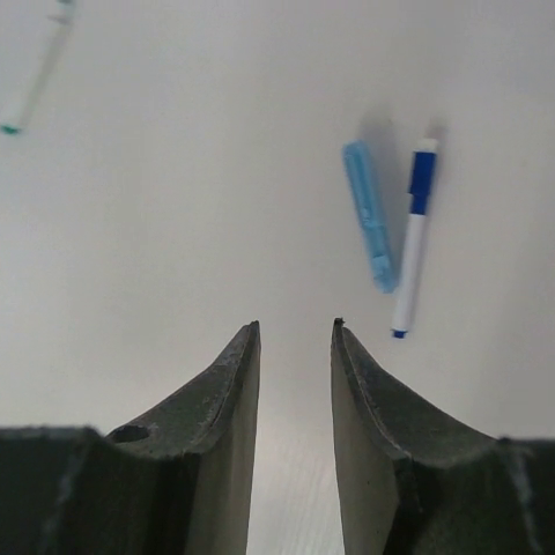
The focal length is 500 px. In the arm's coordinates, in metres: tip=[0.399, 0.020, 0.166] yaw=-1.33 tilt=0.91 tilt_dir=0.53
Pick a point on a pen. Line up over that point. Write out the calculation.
Pen: pixel (424, 155)
Spot straight below the gripper: (388, 297)
Gap right in the image ≈ 0.021 m
Gap up in the image ≈ 0.079 m
Image right, in the arm's axes = (cos(yaw), sin(yaw)) = (cos(-1.33), sin(-1.33)) = (0.238, -0.971)
Image up, in the arm's axes = (-sin(yaw), cos(yaw)) = (0.971, 0.238)
Move = gap right × image right + gap up × image up = 0.021 × (0.238, -0.971) + 0.079 × (0.971, 0.238) = (0.082, -0.002) m
Goal = tip + move = (0.399, 0.020) + (0.082, -0.002) = (0.481, 0.018) m
Length of the move = √(0.082² + (-0.002)²) = 0.082 m
Lined up before the move (within 0.02 m)? 0.082 ≥ 0.02, so no
